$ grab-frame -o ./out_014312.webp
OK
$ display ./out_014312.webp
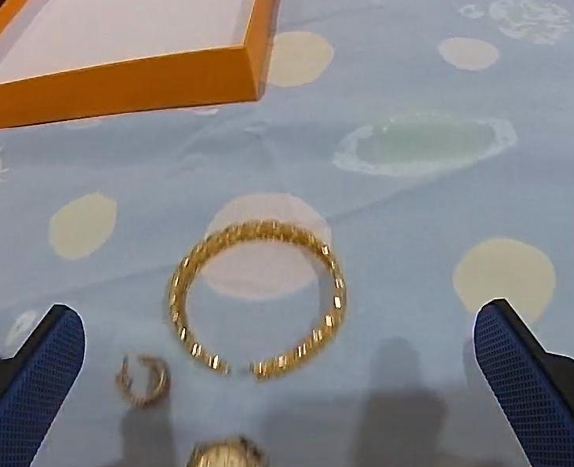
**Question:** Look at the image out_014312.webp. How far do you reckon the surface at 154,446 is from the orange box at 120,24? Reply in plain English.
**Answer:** 26.1 cm

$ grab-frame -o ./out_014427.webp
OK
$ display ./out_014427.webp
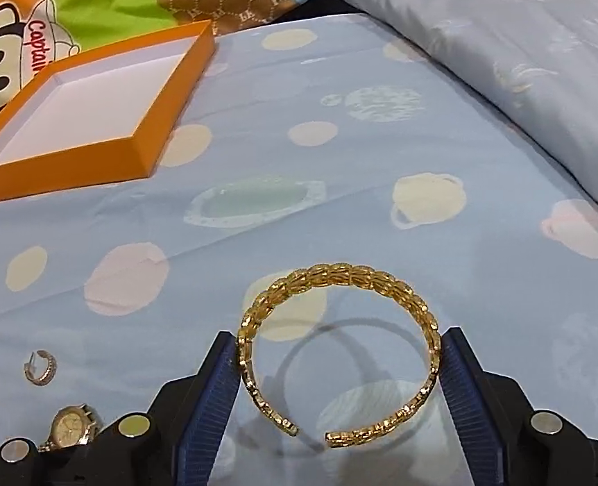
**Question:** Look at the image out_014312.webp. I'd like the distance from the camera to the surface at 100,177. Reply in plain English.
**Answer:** Approximately 21.1 cm.

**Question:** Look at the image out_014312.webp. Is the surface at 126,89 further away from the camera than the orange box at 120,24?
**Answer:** No

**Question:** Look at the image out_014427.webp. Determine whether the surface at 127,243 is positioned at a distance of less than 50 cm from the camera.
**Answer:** Yes

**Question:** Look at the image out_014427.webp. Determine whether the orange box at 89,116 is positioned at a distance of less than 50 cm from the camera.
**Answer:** Yes

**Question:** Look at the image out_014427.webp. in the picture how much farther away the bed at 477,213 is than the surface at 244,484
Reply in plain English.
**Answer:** My estimate is 6.1 cm.

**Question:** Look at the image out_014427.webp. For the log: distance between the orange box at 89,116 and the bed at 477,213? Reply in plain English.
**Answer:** It's about 32.7 cm.

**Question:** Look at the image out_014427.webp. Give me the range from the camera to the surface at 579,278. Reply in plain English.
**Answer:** The camera is 15.8 cm from the surface at 579,278.

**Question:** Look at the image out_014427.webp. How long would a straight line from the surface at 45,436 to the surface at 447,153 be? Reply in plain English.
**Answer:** About 24.8 cm, straight-line.

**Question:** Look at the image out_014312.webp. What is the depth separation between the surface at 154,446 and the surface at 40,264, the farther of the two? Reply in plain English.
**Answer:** Roughly 4.7 cm.

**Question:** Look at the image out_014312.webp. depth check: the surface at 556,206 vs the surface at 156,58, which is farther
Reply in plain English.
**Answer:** Probably the surface at 156,58.

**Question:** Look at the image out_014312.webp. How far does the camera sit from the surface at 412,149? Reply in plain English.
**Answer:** Roughly 18.8 cm.

